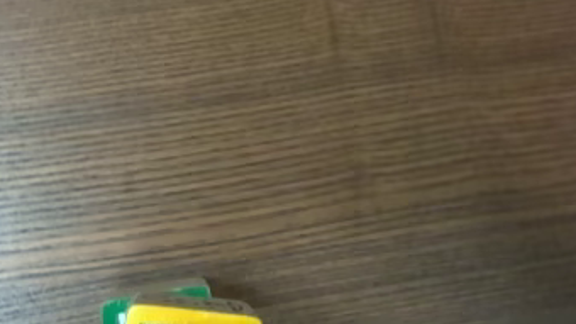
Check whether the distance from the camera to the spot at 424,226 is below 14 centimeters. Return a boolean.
false
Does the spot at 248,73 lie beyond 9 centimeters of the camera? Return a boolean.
true
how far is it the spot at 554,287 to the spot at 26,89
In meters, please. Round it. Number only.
0.19
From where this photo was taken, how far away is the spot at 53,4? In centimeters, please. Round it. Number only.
18
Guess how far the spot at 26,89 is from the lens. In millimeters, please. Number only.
173
